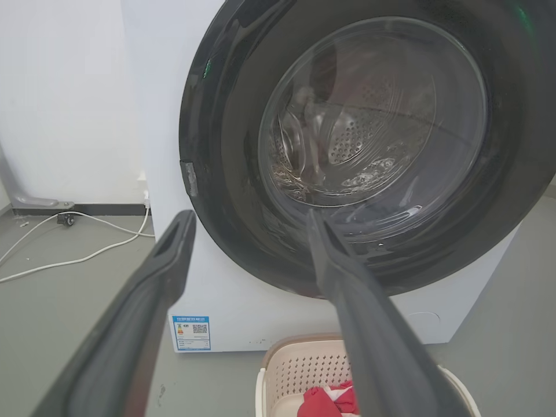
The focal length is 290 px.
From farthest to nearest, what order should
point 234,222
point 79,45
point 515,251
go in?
point 515,251 → point 79,45 → point 234,222

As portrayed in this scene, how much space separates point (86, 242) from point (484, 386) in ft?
3.863

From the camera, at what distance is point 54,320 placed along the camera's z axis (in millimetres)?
678

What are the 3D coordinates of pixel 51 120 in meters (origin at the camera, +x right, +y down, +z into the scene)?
(-0.746, -0.290, 0.863)

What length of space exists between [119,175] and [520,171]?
1095mm

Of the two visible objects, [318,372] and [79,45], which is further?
[79,45]

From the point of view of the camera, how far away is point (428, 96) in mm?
399

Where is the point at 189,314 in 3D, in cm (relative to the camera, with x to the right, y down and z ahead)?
(-17.0, 20.2, 53.7)

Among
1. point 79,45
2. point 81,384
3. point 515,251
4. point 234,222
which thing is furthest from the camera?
point 515,251

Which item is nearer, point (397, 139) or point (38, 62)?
point (397, 139)

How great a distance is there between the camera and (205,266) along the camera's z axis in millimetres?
478

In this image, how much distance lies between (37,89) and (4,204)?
0.462 meters

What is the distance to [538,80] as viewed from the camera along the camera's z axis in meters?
0.331

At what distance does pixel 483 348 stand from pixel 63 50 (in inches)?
53.50

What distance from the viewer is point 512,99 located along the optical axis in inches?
13.78

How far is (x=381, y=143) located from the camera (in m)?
0.449

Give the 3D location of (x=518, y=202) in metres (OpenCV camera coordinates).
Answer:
(0.338, -0.009, 0.411)

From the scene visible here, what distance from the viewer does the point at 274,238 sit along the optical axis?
1.404 ft

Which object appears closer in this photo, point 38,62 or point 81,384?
point 81,384

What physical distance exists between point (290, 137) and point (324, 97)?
0.072 metres

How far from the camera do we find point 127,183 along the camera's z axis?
1.022 m

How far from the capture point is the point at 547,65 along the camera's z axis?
31.9 centimetres

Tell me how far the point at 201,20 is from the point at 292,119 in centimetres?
16.7
